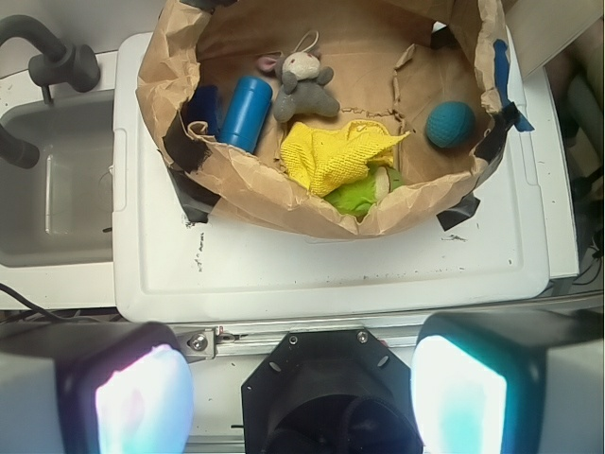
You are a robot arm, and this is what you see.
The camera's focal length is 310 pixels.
[request] I'd like to know how much farther the sink at pixel x=57, y=180 is than the spot at x=502, y=128 from where the camera is. Answer in inches.
[reply] roughly 9 in
[request] Find the depth of the spot at x=415, y=327. Answer in inches.
[reply] roughly 11 in
[request] So how far away from us is the spot at x=112, y=295 in this picture, in inches?
[reply] roughly 12 in
[request] What's the depth of the spot at x=217, y=326 in this frame, in inches?
[reply] roughly 11 in
[request] Estimate the camera's range to the spot at x=544, y=159. Answer in inches.
[reply] roughly 11 in
[request] I want to know how far the spot at x=541, y=45 is from the camera. Answer in inches.
[reply] roughly 10 in
